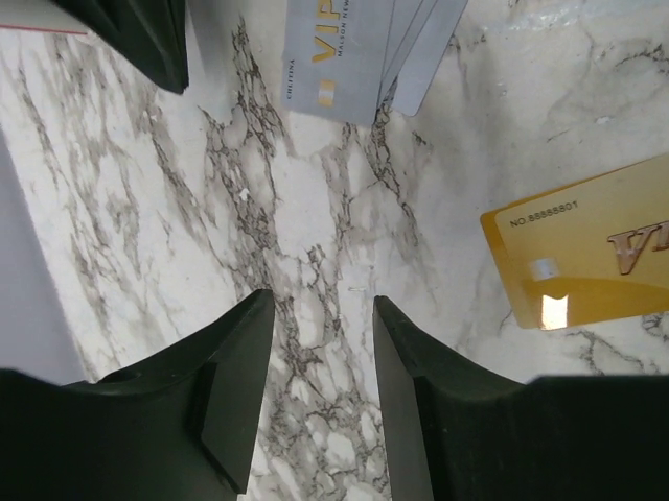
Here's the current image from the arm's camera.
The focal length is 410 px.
Would the claim 'the pale silver card at 416,73 sits to the left of the gold VIP card at 579,249 from the camera's view' be accurate?
Yes
If the pale silver card at 416,73 were pushed directly away from the gold VIP card at 579,249, would it move to the right or left in the image?
Left
Suppose a haze effect is added that grows stronger toward the top of the picture; which of the pale silver card at 416,73 or the gold VIP card at 579,249 looks hazier?
The pale silver card
